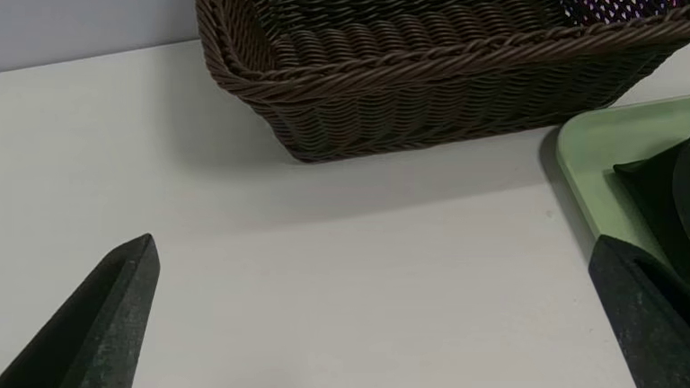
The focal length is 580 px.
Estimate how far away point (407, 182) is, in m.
0.38
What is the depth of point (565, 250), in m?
0.34
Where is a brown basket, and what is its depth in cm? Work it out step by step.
Pixel: (437, 78)
Opposite edges: (205, 55), (667, 55)
Apparent span = 667 − 205 = 462 px
Physical span ≈ 25.8 cm
Distance from the camera = focal length × physical span / apparent span = 580 × 25.8 / 462 = 32.4 cm
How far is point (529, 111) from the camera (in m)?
0.37
